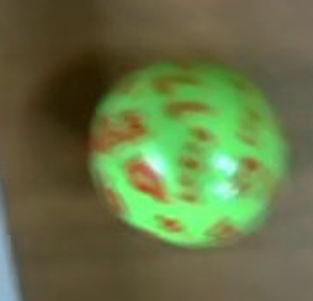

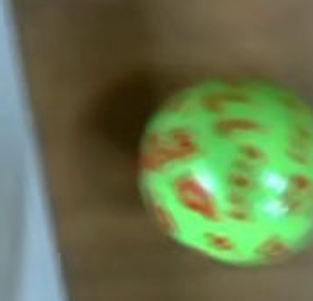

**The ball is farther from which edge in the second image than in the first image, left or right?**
left

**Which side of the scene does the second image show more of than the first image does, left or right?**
left

